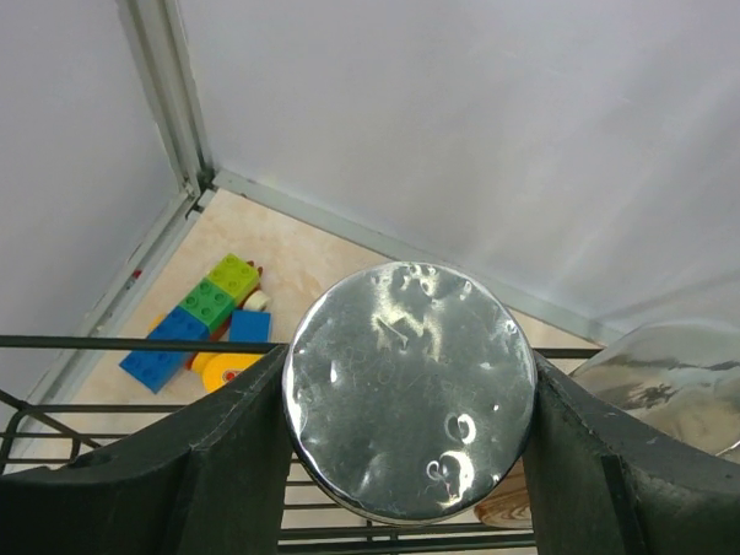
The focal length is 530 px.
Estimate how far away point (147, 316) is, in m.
0.48
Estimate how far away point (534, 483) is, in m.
0.12
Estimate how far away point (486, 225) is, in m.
0.50
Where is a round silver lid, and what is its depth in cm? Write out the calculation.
Location: (409, 367)
Edges: (409, 263), (409, 523)
Size in the image = 523 − 263 = 260 px
Actual size ≈ 5.7 cm
Depth = focal length × actual size ÷ size in the image = 530 × 5.7 ÷ 260 = 11.6 cm
